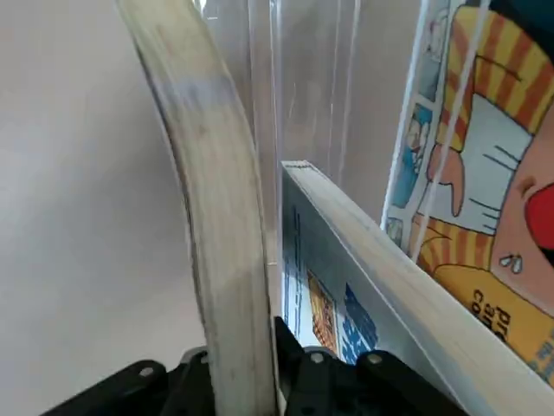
Q1. Give me the direct distance from the surface at (x=99, y=294) to the book near (x=221, y=226). Give it in cm. A rough figure will do. Don't guess: give 'N/A' if it isn't shown.
A1. 39

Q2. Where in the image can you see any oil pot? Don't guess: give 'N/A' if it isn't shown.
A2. N/A

Q3. Which one is farther, camera-wise: the surface at (x=342, y=232) or the surface at (x=196, y=165)?
A3. surface at (x=342, y=232)

